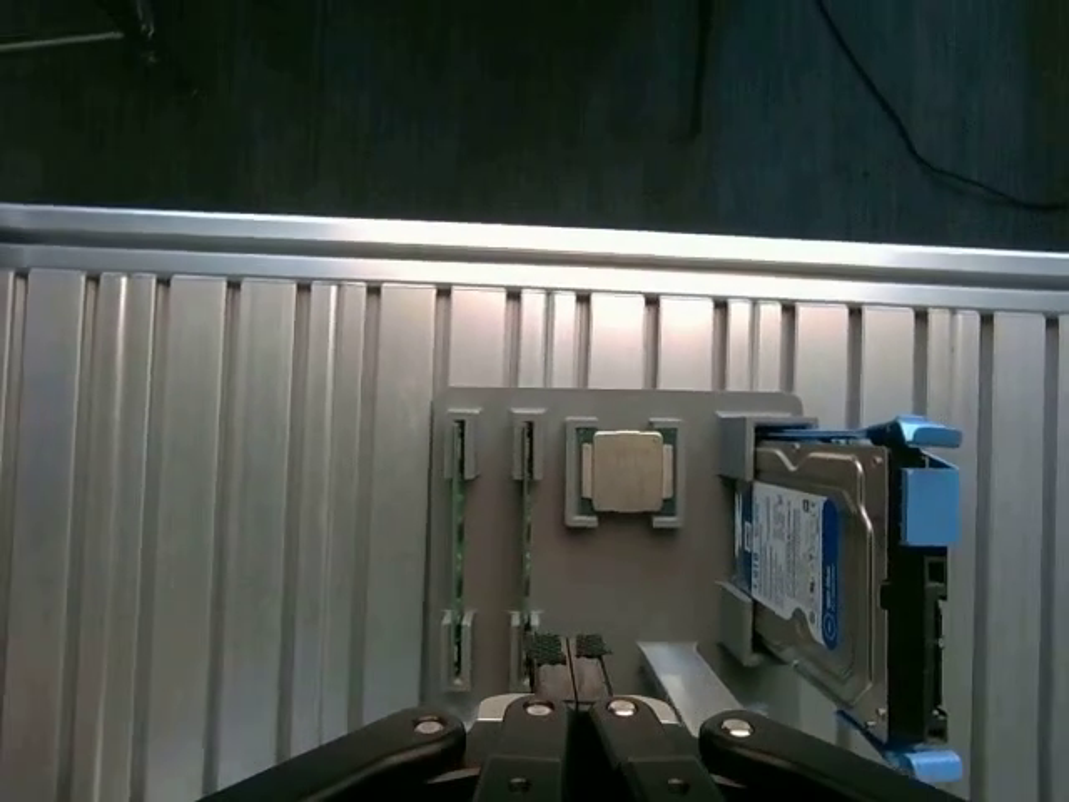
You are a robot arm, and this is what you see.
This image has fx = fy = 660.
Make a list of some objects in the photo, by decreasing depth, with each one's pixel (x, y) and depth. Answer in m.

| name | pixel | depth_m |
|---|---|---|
| gray plastic board | [628, 582] | 0.365 |
| hard disk drive | [812, 517] | 0.271 |

